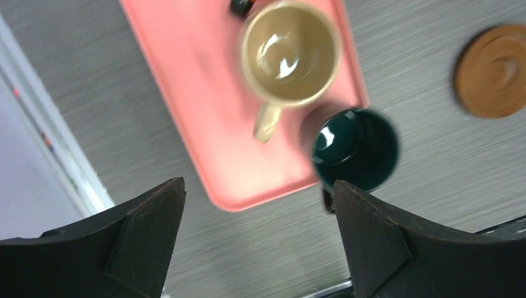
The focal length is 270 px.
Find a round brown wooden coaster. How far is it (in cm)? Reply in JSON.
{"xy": [490, 76], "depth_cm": 32.1}
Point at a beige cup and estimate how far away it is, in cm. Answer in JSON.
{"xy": [291, 43], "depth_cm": 30.5}
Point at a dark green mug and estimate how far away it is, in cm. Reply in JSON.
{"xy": [349, 139], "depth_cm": 33.3}
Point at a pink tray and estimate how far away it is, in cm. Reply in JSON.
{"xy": [250, 172], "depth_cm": 35.0}
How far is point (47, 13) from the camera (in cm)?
29.1
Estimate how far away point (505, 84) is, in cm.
32.5
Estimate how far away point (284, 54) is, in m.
0.309
